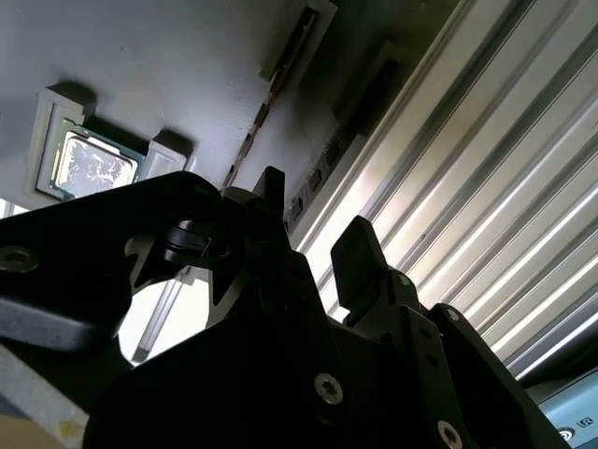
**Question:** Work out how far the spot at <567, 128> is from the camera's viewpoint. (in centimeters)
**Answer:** 18.3 cm

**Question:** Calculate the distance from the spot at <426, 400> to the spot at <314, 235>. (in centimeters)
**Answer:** 14.8 cm

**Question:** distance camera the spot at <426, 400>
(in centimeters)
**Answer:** 6.7 cm

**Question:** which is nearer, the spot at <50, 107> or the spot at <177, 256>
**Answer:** the spot at <177, 256>

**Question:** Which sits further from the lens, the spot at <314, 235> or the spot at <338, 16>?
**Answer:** the spot at <314, 235>

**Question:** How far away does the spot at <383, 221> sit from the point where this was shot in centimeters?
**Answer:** 20.8 cm

